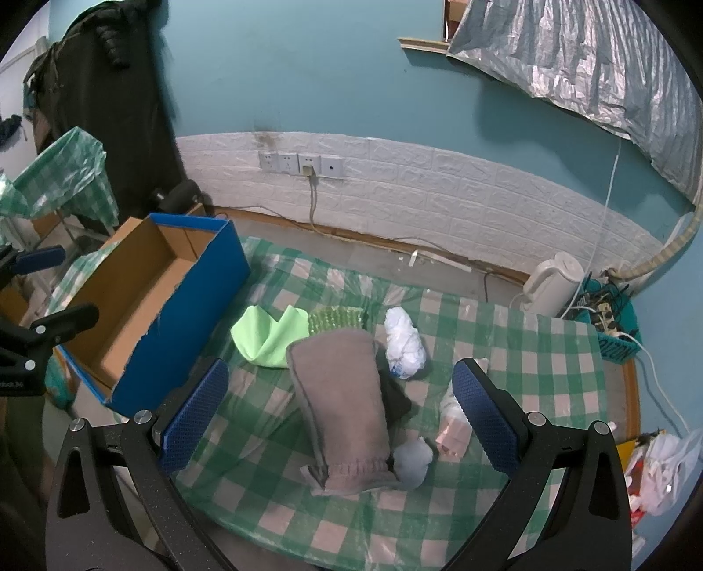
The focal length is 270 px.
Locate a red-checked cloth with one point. I don't see a red-checked cloth.
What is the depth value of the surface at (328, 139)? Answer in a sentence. In camera coordinates, the surface at (328, 139) has a depth of 0.782 m.
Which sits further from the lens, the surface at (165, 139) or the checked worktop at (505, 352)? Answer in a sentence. Out of the checked worktop at (505, 352) and the surface at (165, 139), the one further from the camera is the surface at (165, 139).
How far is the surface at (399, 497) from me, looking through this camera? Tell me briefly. The depth at the surface at (399, 497) is 0.228 m.
